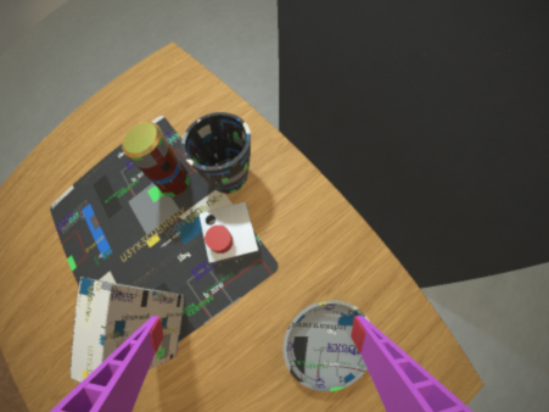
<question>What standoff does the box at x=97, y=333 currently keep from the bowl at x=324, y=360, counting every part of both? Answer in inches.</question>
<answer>5.7</answer>
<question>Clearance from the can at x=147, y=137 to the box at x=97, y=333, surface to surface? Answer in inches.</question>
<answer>5.7</answer>
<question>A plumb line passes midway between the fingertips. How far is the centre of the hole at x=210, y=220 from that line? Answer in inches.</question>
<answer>5.9</answer>
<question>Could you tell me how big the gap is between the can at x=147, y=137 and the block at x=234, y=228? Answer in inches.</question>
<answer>2.2</answer>
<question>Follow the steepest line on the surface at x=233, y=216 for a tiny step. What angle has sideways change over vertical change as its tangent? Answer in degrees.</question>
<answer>90</answer>
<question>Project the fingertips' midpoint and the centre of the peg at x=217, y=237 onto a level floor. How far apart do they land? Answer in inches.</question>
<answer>4.6</answer>
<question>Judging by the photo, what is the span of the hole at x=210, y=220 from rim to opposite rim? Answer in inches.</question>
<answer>0.6</answer>
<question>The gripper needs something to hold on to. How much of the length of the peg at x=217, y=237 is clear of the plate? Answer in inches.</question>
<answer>0.9</answer>
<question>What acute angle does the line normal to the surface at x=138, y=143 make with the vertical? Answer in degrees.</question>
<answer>0</answer>
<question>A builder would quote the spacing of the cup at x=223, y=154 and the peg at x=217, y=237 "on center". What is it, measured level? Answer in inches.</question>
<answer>4.3</answer>
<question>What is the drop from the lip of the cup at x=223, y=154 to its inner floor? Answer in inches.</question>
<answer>3.8</answer>
